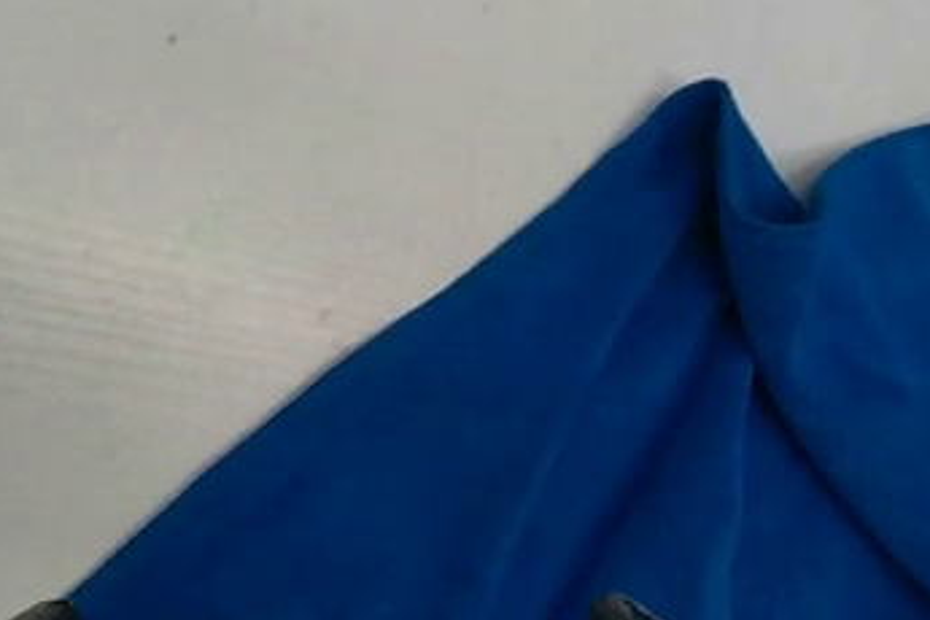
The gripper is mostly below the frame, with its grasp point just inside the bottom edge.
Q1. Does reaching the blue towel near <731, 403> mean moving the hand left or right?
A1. right

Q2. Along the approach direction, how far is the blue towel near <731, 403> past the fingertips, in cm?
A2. approximately 15.3 centimeters

